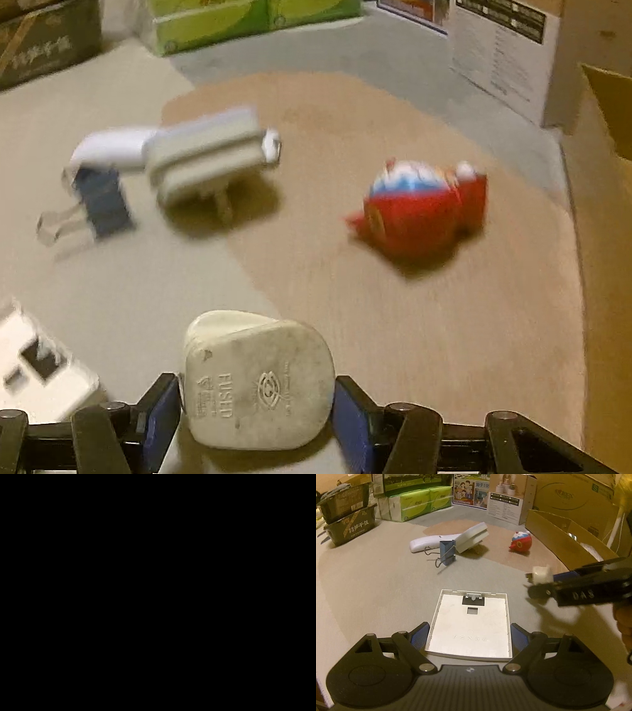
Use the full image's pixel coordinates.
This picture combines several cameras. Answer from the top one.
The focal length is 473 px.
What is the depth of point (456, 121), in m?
0.315
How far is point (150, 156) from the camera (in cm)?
22.2
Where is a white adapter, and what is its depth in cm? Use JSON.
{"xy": [204, 169], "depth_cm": 22.3}
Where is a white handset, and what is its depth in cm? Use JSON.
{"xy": [113, 146], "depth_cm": 30.1}
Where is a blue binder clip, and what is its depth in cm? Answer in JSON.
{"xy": [104, 206], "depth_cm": 24.8}
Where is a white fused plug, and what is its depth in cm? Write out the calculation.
Pixel: (258, 391)
Edges: (252, 451), (263, 316)
Size in pixels = √((263 − 252)² + (451 − 316)²) = 135 px
True size ≈ 4.0 cm
Distance = focal length × true size ÷ size in pixels = 473 × 4.0 ÷ 135 = 14.0 cm
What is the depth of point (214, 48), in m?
0.466
